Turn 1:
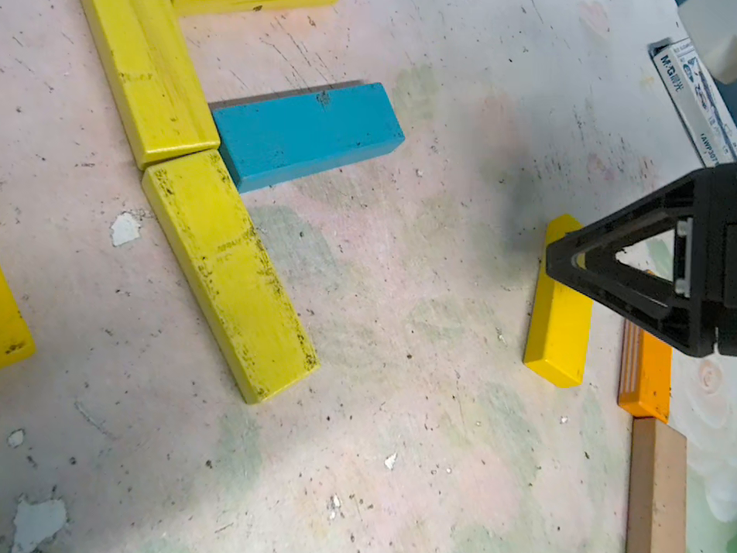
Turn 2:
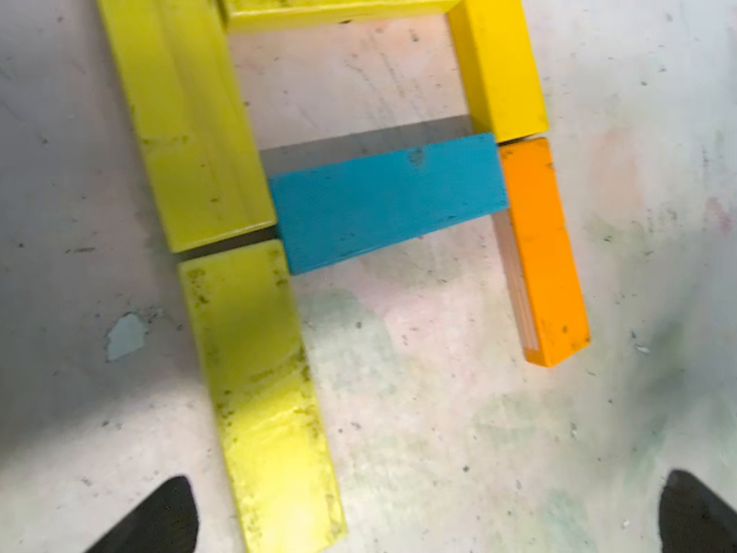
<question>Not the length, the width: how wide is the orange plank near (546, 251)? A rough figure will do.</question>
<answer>3 centimeters.</answer>
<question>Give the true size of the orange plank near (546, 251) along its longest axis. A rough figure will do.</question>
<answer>9 centimeters.</answer>
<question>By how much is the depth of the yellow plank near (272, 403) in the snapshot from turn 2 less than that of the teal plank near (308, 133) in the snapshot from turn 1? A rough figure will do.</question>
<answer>8 centimeters.</answer>
